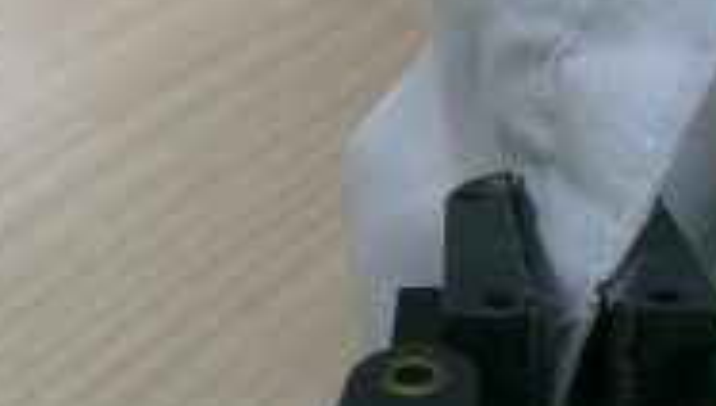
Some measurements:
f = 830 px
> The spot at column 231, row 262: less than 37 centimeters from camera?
yes
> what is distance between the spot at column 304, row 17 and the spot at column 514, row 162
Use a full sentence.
The spot at column 304, row 17 and the spot at column 514, row 162 are 18.3 centimeters apart.
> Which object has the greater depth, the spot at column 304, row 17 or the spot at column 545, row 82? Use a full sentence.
Ranking the spot at column 304, row 17 and the spot at column 545, row 82 by depth, the farther comes out as the spot at column 304, row 17.
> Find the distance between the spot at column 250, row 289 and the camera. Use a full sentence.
Relative to the camera, the spot at column 250, row 289 sits at a depth of 21.5 centimeters.
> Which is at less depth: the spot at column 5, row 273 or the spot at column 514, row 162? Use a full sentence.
Comparing the spot at column 5, row 273 and the spot at column 514, row 162, the smaller distance from the camera belongs to the spot at column 514, row 162.
